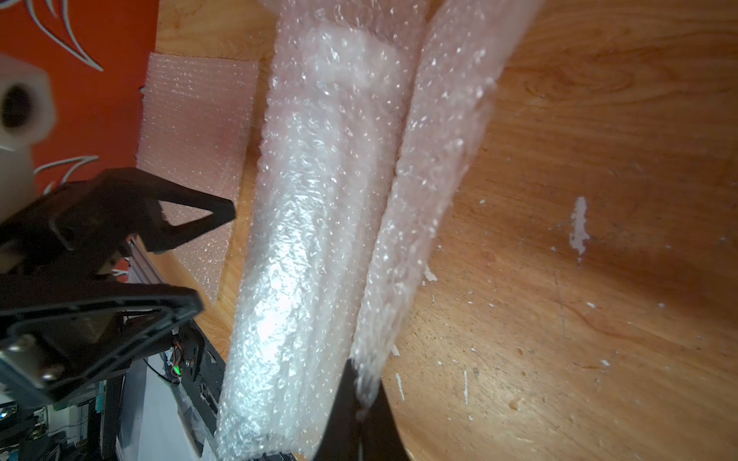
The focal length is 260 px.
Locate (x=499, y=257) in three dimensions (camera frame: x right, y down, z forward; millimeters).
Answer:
(87, 19, 162)

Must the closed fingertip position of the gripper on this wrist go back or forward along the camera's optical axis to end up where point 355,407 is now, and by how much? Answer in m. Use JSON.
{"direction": "back", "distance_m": 0.024}

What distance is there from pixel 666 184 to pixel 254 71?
370 mm

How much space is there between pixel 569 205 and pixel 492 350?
0.09 metres

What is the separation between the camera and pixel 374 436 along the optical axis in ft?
0.20

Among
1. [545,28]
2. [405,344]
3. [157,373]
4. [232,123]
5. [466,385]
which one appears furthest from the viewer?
[157,373]

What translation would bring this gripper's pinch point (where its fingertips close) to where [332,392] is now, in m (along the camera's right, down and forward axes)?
(-0.024, 0.080, 0.121)

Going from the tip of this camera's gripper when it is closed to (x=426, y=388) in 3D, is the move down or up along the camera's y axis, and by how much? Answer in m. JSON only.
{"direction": "down", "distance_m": 0.061}

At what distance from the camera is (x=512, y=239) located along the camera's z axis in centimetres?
15.8

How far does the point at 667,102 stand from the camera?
121 millimetres

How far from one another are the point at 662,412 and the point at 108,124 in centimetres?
84.3

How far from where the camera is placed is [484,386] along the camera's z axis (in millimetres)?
167

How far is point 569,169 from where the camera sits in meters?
0.14

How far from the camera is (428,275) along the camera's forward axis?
18.8 centimetres

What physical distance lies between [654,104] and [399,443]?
0.18 m

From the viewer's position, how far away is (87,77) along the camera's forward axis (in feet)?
1.65

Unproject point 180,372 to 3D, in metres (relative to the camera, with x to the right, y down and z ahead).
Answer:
(-0.299, 0.228, 0.427)

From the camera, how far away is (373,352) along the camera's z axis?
0.16 m

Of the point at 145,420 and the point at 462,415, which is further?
the point at 145,420

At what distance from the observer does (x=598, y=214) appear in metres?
0.14

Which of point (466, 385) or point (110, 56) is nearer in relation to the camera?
point (466, 385)

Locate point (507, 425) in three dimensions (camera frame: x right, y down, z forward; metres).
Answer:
(0.091, 0.115, 0.159)

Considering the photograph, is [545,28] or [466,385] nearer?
[545,28]

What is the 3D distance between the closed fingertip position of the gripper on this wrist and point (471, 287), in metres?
0.11

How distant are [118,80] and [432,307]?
0.73m

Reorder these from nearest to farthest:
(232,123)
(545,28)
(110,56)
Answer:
1. (545,28)
2. (232,123)
3. (110,56)

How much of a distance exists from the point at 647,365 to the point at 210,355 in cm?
45.8
